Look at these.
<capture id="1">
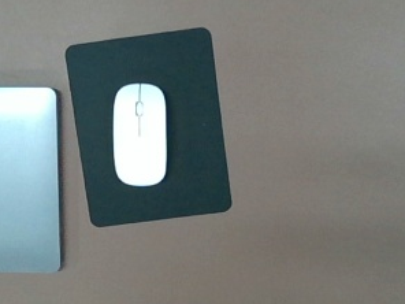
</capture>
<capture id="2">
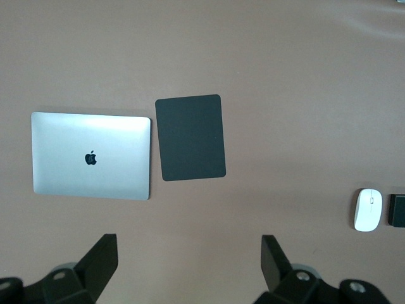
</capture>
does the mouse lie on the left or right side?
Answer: Right.
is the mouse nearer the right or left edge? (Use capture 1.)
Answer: Left.
